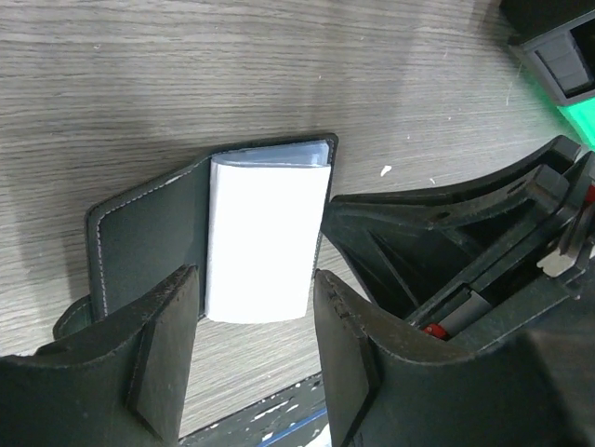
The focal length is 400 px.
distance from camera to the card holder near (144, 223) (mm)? 183
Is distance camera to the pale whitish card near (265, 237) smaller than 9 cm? No.
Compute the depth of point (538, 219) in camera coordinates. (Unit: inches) 5.7
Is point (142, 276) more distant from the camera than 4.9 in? Yes.
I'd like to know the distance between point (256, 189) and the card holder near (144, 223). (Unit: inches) 2.2
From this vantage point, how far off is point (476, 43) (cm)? 28.5
